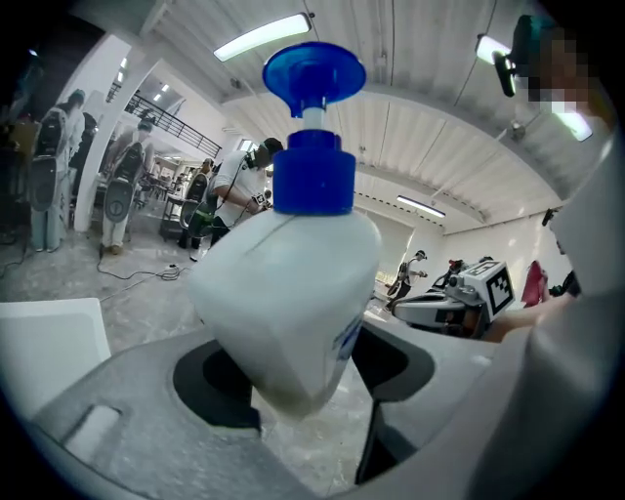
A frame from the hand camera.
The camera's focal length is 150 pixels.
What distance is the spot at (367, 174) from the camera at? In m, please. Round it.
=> 2.87 meters, roughly.
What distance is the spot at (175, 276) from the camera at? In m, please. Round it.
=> 1.34 meters, roughly.
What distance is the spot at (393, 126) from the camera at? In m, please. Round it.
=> 1.57 meters, roughly.
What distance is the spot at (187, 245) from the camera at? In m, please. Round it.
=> 2.16 meters, roughly.
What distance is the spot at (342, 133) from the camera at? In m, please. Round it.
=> 2.19 meters, roughly.
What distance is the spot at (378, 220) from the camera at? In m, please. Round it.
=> 4.66 meters, roughly.
